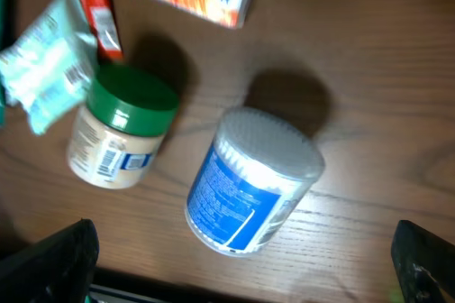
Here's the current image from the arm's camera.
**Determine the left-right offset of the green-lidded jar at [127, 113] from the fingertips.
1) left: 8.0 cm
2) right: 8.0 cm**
1) left: 8.0 cm

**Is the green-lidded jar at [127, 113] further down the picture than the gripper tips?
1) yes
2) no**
2) no

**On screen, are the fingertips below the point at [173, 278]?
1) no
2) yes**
1) no

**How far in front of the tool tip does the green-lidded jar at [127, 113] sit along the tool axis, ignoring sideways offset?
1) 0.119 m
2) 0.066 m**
1) 0.119 m

